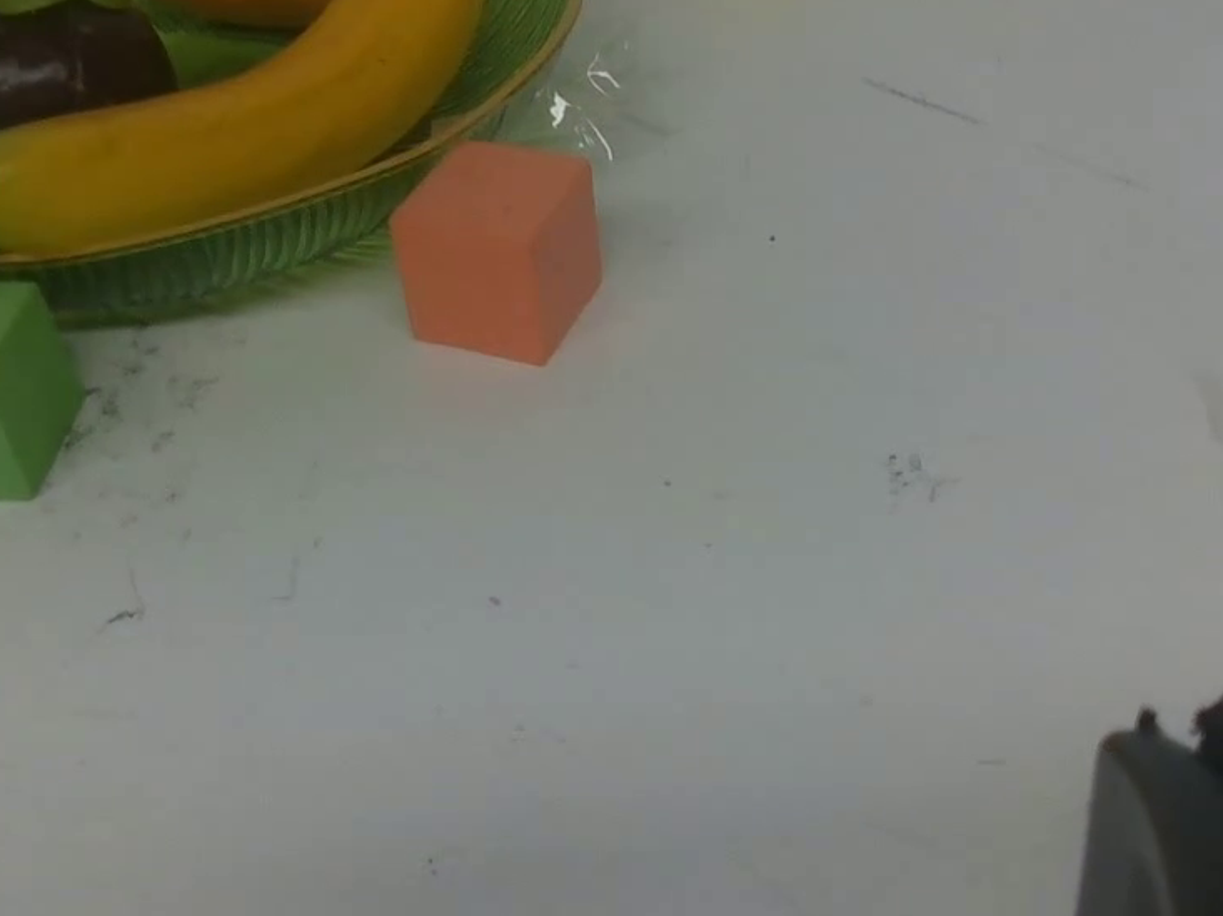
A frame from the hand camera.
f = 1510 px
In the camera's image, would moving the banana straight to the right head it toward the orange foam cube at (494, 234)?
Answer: yes
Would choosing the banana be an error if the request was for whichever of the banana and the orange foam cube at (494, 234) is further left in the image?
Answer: no
